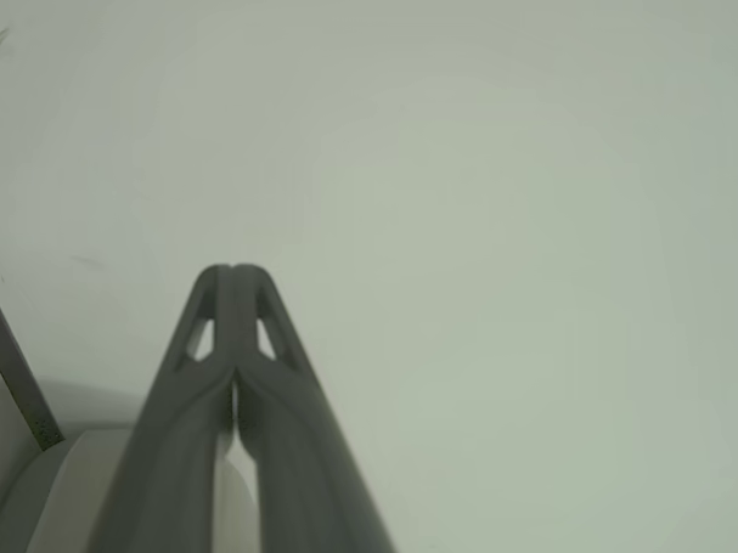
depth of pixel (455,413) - 0.823 m
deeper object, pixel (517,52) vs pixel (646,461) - pixel (646,461)
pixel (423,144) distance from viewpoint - 0.578 m
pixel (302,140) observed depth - 0.563 m
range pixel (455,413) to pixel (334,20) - 0.531 m
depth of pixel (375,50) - 0.510 m
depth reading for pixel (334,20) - 0.489 m
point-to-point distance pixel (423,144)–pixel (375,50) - 0.108 m
